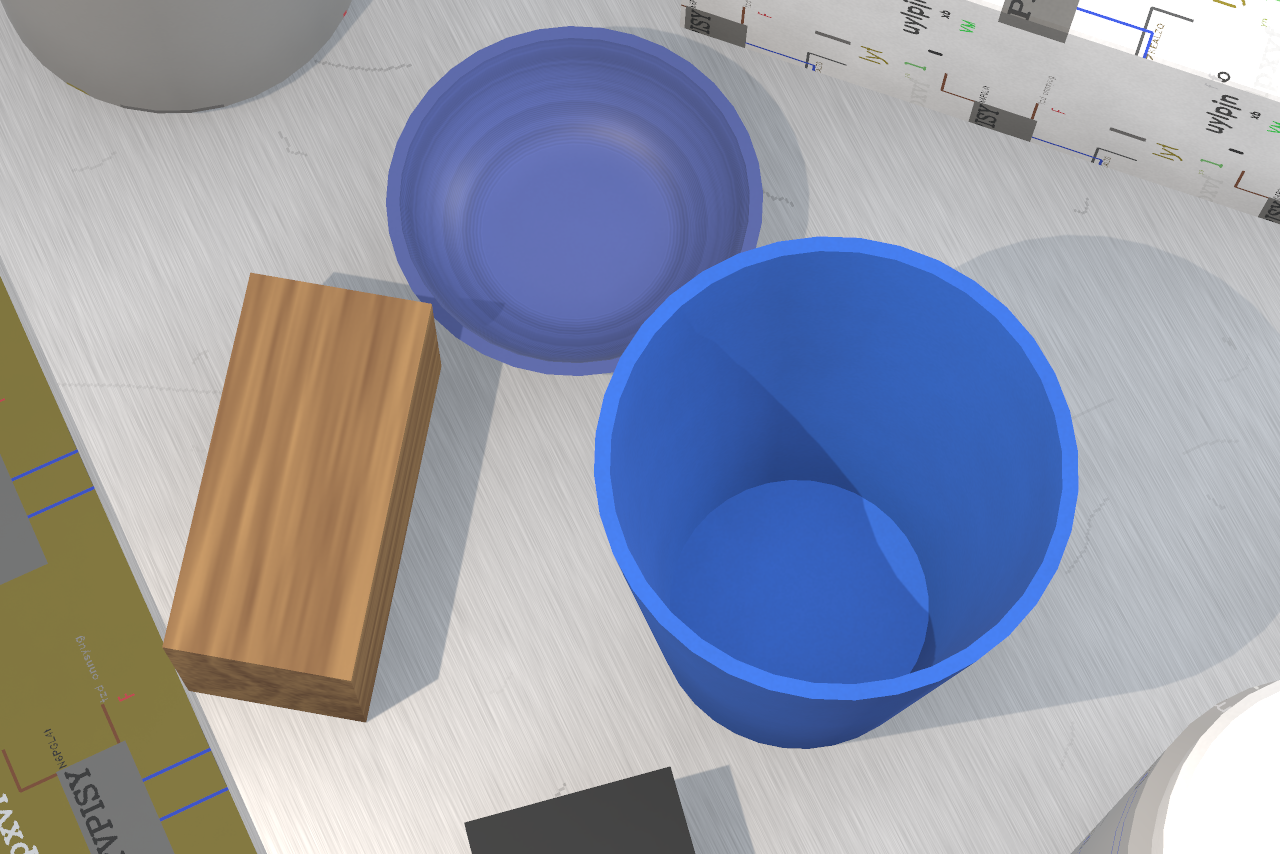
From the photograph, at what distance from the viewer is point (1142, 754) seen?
63.9 centimetres

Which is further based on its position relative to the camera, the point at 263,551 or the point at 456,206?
the point at 456,206

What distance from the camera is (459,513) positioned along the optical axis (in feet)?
2.145

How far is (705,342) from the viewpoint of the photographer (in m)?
0.574

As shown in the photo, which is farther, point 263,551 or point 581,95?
point 581,95

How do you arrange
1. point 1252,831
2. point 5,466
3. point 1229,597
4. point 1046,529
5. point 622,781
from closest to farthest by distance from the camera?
point 1252,831, point 1046,529, point 622,781, point 1229,597, point 5,466

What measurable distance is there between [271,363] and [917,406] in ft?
0.450

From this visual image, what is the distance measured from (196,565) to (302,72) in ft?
0.452

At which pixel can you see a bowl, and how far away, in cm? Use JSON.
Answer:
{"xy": [567, 194], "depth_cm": 67.3}

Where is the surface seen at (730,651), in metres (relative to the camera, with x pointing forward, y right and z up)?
(0.641, 0.020, -0.049)

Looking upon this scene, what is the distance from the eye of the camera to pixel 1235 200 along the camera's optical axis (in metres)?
0.673

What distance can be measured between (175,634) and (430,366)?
0.085 m

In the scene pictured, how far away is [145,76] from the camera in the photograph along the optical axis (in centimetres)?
65.7

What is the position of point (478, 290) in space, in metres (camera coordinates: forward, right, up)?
(0.663, -0.037, 0.031)

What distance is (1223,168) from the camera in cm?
66.0

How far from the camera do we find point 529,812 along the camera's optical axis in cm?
60.5

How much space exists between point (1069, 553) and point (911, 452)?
5.6cm

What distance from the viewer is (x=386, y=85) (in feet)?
2.249
